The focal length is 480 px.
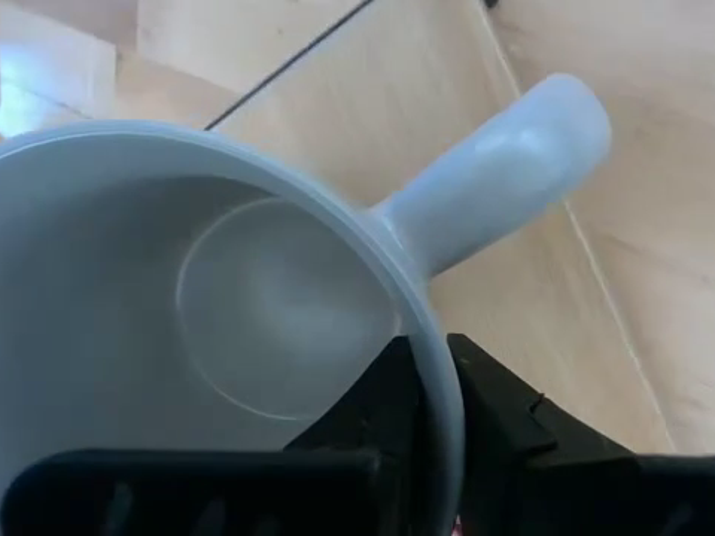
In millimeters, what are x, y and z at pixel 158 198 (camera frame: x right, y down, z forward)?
(-49, -17, 121)

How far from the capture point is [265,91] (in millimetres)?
185

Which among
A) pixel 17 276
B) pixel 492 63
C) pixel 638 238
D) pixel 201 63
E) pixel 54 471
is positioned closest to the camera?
pixel 54 471

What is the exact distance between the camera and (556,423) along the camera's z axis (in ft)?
0.209

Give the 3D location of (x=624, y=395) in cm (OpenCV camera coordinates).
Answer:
(8.3, 4.0, 14.4)

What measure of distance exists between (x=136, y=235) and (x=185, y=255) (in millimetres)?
20

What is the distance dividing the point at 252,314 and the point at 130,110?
19.7 centimetres

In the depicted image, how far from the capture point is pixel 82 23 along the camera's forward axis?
29.1 cm

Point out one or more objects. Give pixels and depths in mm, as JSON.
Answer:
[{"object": "handle", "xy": [499, 149], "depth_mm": 103}]

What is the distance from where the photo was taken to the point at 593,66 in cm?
16.8

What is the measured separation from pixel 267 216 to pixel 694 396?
168 mm

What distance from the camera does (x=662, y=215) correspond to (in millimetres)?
166

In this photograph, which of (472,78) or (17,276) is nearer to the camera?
(17,276)

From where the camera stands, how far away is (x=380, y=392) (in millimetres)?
75

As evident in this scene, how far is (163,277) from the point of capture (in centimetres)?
14.7

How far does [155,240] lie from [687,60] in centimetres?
17.7

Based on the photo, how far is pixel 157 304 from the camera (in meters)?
0.149

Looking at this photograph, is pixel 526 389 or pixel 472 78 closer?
pixel 526 389
